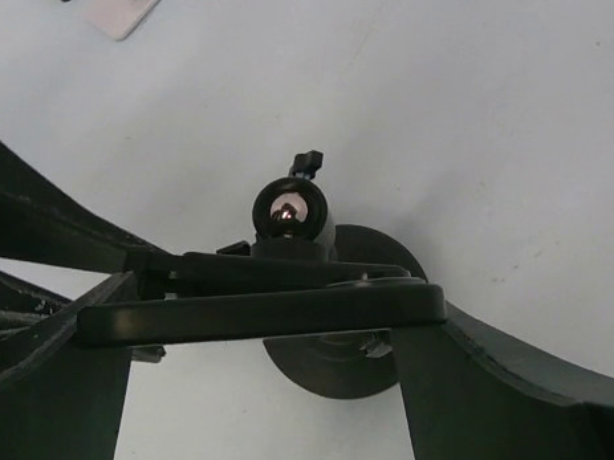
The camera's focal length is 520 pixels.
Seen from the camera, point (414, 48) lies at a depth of 397 millimetres.
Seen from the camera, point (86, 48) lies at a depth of 478 millimetres.
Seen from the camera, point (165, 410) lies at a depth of 353 millimetres.
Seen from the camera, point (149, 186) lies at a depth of 414 millimetres.
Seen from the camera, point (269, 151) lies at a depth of 398 millimetres.
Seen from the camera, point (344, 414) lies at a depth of 327 millimetres.
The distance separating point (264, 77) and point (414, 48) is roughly 119 millimetres.
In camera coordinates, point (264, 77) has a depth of 421 millimetres.
